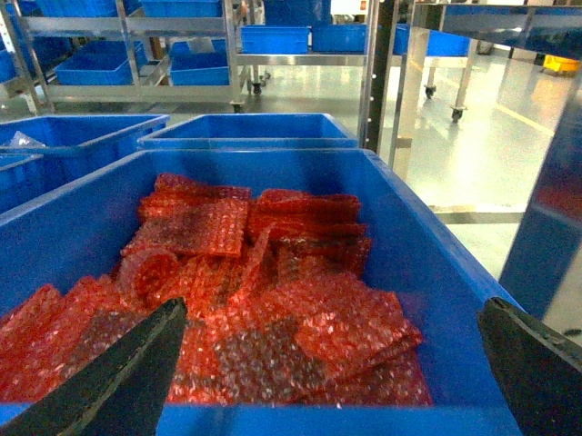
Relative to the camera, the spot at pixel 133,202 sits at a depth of 0.48 metres.
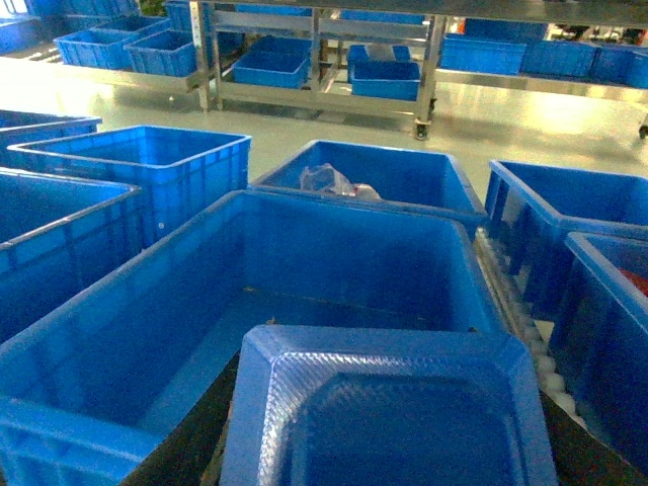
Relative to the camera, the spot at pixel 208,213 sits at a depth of 0.50 metres.
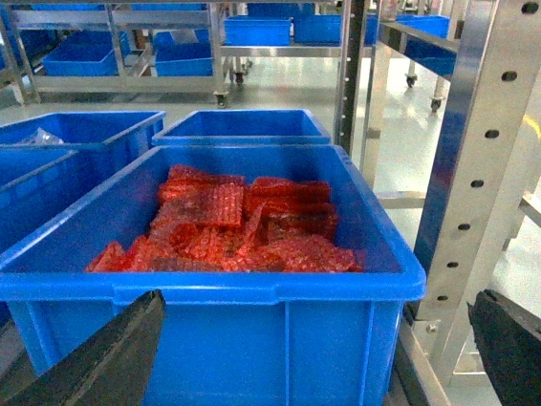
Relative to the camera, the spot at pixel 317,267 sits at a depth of 0.43 metres.
